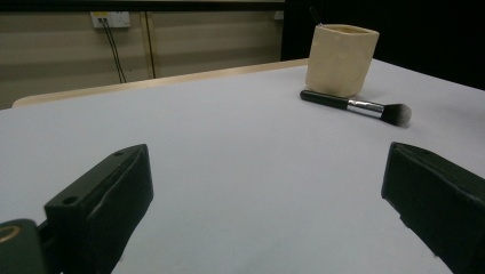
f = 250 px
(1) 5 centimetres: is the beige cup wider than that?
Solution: yes
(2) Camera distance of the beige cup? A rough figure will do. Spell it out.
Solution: thirty-seven centimetres
